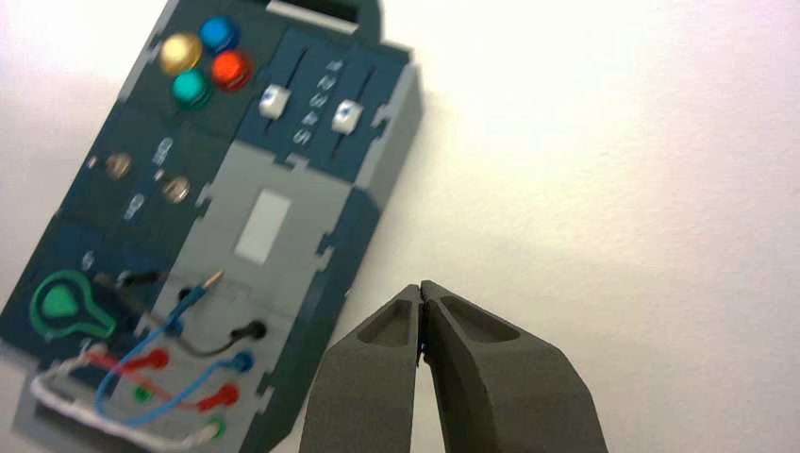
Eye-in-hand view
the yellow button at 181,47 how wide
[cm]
Probably around 3.2 centimeters.
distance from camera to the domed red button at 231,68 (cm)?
I'd say 28.8 centimeters.
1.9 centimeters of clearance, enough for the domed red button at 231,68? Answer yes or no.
No.
